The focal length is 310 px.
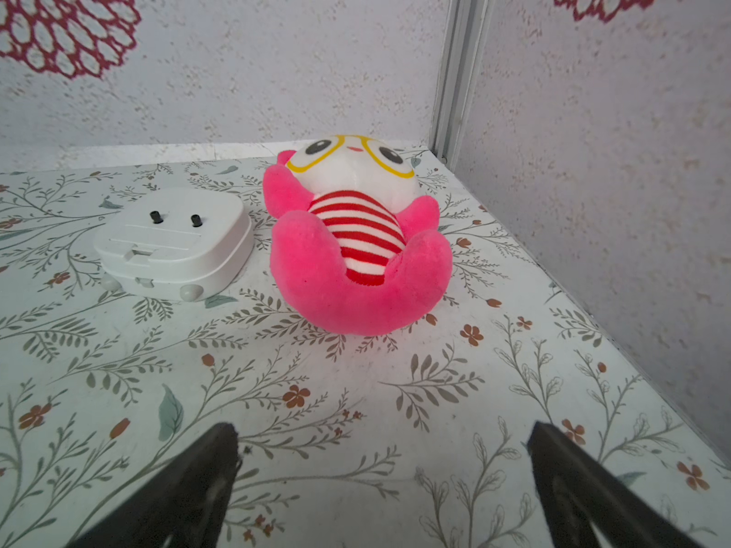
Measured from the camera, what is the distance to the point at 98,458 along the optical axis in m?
0.17

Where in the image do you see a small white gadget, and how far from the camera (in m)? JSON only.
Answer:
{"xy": [175, 242], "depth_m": 0.226}

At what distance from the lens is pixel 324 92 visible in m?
0.44

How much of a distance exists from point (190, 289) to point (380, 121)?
0.38 m

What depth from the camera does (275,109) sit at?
0.44 metres

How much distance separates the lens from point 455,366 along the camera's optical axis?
0.675 ft

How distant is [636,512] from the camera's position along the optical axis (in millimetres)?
59

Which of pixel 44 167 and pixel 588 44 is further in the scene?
pixel 44 167

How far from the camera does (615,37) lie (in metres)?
0.24

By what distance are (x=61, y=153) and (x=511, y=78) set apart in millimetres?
562

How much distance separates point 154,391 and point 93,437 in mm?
31

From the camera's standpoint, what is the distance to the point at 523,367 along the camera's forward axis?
0.673 feet

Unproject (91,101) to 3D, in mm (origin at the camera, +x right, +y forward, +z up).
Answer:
(-322, 380, 190)

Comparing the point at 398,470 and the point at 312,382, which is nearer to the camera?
the point at 398,470

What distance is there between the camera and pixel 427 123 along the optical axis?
0.51m

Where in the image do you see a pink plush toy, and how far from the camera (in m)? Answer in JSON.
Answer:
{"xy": [357, 238], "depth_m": 0.192}

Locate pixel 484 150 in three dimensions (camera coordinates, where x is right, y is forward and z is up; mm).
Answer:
(174, 433, 168)

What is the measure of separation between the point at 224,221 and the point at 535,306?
0.26 meters

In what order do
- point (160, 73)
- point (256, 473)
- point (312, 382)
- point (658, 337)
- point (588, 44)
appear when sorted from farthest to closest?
point (160, 73) > point (588, 44) > point (658, 337) > point (312, 382) > point (256, 473)
